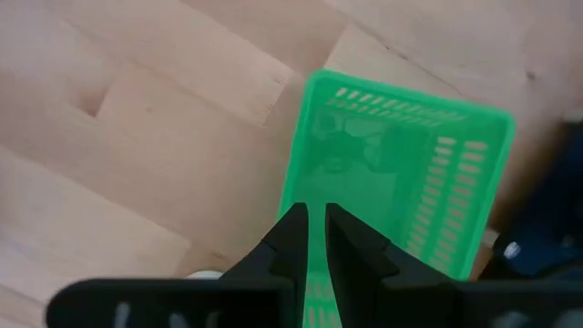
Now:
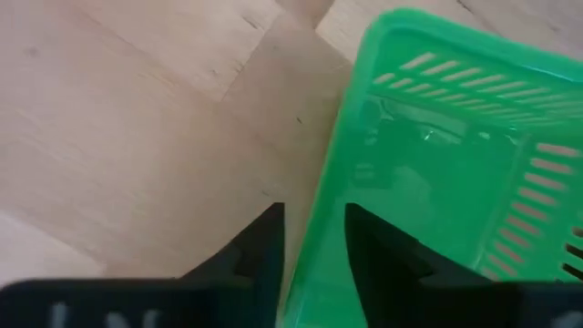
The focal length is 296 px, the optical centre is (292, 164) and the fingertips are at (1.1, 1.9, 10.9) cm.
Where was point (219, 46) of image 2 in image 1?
[258, 96]
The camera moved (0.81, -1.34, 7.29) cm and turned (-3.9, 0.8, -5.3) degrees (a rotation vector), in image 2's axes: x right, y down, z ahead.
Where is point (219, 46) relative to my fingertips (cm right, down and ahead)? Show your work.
In image 1: (258, 96)
Lens distortion: small
With the camera's turn undone = (258, 96) rotated by (3.9, -0.8, 5.3) degrees = (261, 71)
Disparity in x = 261 - 219 = 42 px
Pixels from centre = 261 - 292 = -31 px
Depth = (focal length * move right - pixels from centre * move ahead) / disparity = (296 * 0.81 - (-31) * 7.29) / 42 = (239.76 - (-225.99)) / 42 = 465.75 / 42 = 11.1 cm
Right of the camera = (x - centre x) * depth / focal length = (219 - 292) * 11.1 / 296 = -2.7 cm
Down from the camera = (y - centre y) * depth / focal length = (46 - 164) * 11.1 / 296 = -4.4 cm
Offset = (right, down, depth) - fingertips = (-2.7, -4.4, 11.1) - (1.1, 1.9, 10.9) = (-3.8, -6.3, 0.2) cm
If I closed now, would that point be between the fingertips? no
